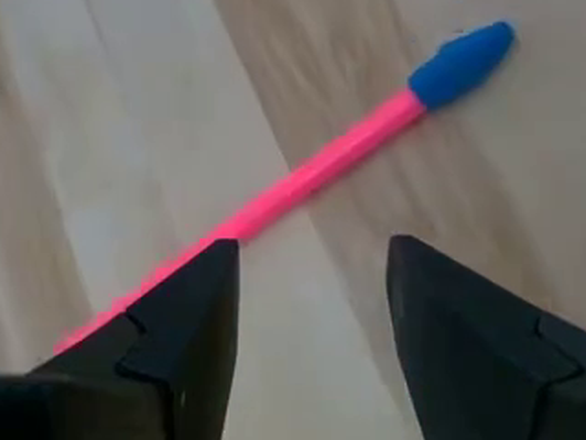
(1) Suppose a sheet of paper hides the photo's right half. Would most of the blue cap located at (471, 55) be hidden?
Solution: yes
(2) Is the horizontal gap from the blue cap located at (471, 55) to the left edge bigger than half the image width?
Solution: yes
